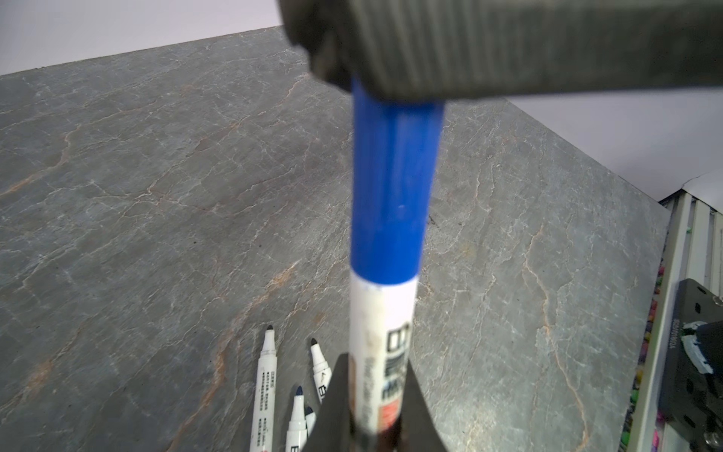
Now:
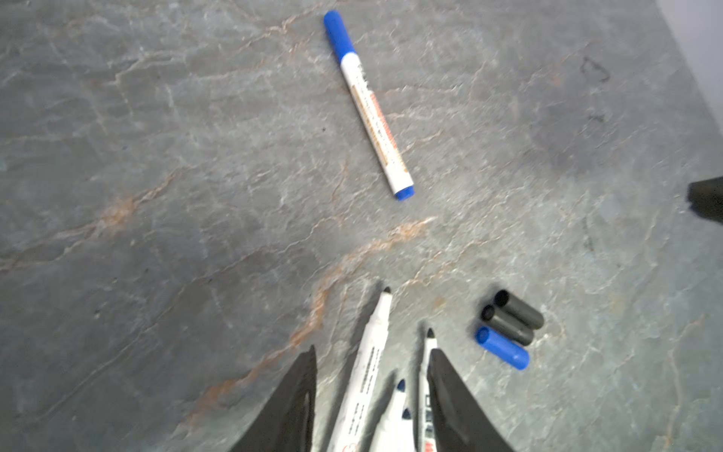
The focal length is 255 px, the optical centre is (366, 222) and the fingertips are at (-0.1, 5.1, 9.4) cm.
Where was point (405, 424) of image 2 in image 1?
[308, 417]
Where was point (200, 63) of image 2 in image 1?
[88, 244]
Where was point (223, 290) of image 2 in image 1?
[136, 391]
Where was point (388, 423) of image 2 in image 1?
[293, 424]
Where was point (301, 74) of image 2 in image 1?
[168, 215]
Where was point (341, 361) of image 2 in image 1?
[248, 398]
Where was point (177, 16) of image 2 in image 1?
[65, 221]
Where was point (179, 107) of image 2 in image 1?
[77, 279]
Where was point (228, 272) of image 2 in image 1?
[139, 376]
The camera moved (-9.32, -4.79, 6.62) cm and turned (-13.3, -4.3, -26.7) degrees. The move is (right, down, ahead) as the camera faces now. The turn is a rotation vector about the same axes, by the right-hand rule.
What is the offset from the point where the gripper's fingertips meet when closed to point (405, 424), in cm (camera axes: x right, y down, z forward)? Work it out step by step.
Same point in image 1: (308, 417)
Lens distortion: small
Without the rotation = (308, 417) rotated by (13.3, 4.3, 26.7) degrees = (275, 300)
Disparity in x = 275 - 405 = -130 px
Pixels from centre = 275 - 366 = -91 px
Depth = (focal length * move right - pixels from centre * move ahead) / disparity = (255 * (-9.32) - (-91) * 6.62) / (-130) = (-2376.6 - (-602.42)) / (-130) = -1774.18 / (-130) = 13.6 cm
Right of the camera: about 2.1 cm
Down from the camera: about 10.1 cm
From the fingertips = (right, down, depth) - fingertips = (2.1, 10.1, 13.6) - (-0.1, 5.1, 9.4) = (2.2, 5.0, 4.2) cm
Between the fingers? no
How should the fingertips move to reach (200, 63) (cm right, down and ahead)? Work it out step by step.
Same point in image 1: (88, 244)
Lens distortion: small
Without the rotation = (88, 244) rotated by (13.3, 4.3, 26.7) degrees = (143, 65)
Disparity in x = 143 - 200 = -57 px
Pixels from centre = 143 - 366 = -223 px
Depth = (focal length * move right - pixels from centre * move ahead) / disparity = (255 * (-9.32) - (-223) * 6.62) / (-57) = (-2376.6 - (-1476.26)) / (-57) = -900.34 / (-57) = 15.8 cm
Right of the camera: about -10.4 cm
Down from the camera: about -9.2 cm
From the fingertips = (right, down, depth) - fingertips = (-10.4, -9.2, 15.8) - (-0.1, 5.1, 9.4) = (-10.3, -14.3, 6.4) cm
Between the fingers? no
